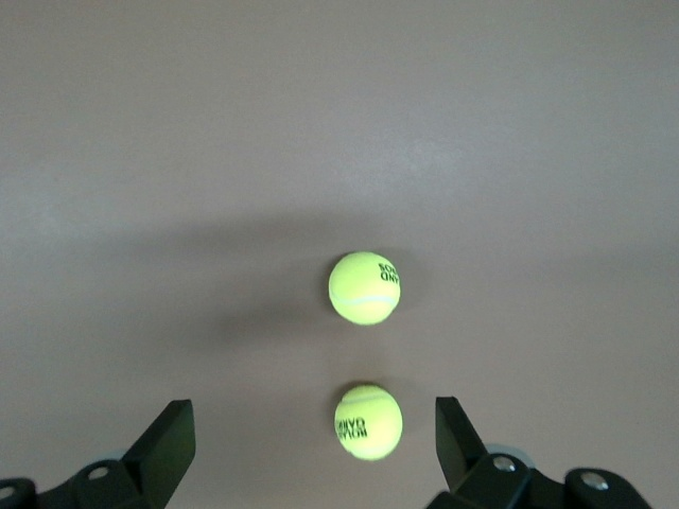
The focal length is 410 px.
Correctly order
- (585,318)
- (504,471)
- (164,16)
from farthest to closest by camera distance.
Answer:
(585,318) → (164,16) → (504,471)

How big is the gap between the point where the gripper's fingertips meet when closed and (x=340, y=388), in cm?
29.1

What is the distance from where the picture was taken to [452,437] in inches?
4.84

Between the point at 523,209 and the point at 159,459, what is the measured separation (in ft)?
1.303

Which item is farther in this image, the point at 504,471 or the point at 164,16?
the point at 164,16

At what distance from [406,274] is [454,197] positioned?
0.300 ft

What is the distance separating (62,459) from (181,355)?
0.593 ft

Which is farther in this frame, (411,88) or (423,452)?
(423,452)

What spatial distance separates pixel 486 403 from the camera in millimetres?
446

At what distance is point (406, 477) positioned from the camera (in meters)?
0.457

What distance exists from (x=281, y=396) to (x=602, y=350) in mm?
349

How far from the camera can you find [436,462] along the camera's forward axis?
1.495 ft

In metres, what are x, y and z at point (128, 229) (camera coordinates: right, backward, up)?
(-0.217, -0.416, 0.027)

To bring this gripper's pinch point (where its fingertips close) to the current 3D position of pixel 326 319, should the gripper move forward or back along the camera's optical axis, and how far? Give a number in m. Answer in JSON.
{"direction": "forward", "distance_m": 0.269}

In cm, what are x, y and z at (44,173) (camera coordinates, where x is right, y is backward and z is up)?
(-29.9, -40.7, 8.3)

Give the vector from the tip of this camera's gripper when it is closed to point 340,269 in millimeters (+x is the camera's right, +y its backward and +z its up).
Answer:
(9, -220, 47)

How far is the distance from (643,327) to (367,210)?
323mm

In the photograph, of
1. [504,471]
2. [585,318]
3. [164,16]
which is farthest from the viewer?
[585,318]

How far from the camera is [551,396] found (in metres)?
0.446

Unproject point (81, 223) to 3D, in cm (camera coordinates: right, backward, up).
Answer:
(-26.6, -41.4, 3.4)

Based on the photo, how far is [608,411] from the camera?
44.9cm

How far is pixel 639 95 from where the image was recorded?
40.5 centimetres

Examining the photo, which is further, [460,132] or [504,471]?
[460,132]

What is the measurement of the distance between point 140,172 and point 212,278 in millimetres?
128

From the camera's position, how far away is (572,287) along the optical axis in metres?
0.430

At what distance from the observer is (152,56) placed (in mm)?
394

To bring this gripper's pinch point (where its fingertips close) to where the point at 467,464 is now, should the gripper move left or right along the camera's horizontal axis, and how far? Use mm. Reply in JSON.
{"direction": "right", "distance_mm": 45}
